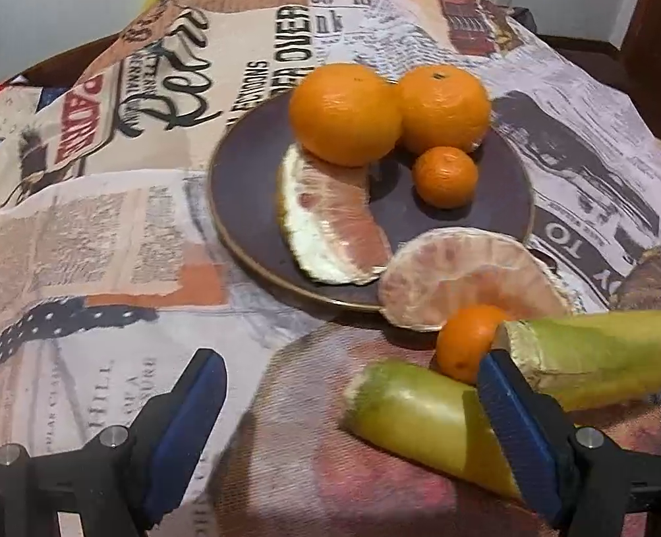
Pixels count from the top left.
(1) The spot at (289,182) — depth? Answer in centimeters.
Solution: 20.8 cm
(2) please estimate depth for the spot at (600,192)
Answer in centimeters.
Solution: 23.6 cm
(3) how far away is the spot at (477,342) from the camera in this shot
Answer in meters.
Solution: 0.146 m
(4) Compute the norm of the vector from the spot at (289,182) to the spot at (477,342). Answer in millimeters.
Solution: 123 mm
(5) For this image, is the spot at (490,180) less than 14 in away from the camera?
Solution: yes
